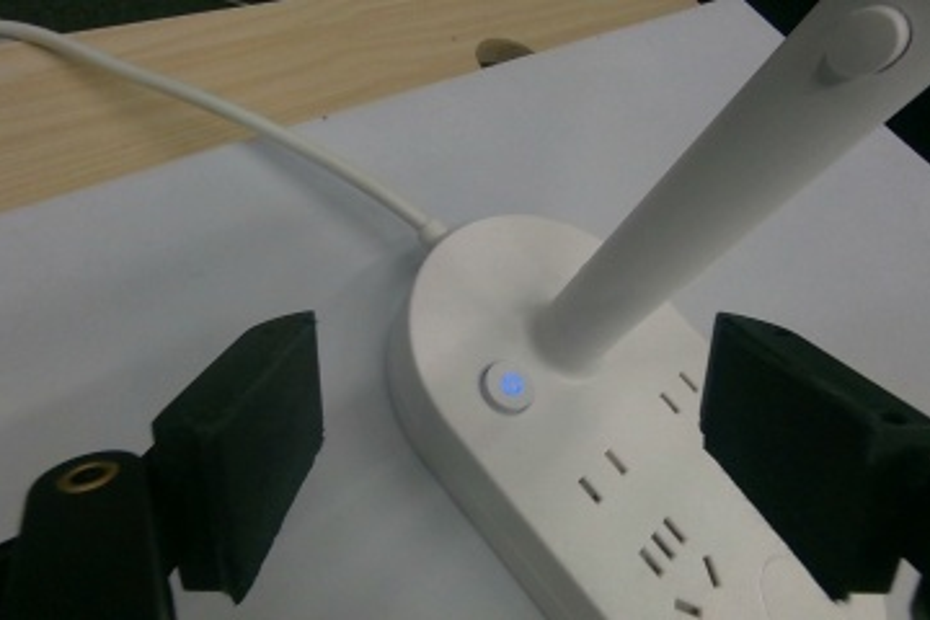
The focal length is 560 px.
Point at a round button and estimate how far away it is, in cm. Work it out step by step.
Position in the image: (505, 381)
Edges: (481, 387), (533, 387)
Apparent size = 533 - 481 = 52 px
Physical size ≈ 1.6 cm
Distance from the camera = focal length · physical size / apparent size = 560 · 1.6 / 52 = 17.2 cm
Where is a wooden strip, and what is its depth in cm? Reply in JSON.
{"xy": [34, 127], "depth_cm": 21.3}
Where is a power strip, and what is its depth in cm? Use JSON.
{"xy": [621, 523], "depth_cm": 15.3}
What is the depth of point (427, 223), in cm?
20.0
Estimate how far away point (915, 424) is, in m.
0.07
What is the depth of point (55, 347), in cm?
15.7
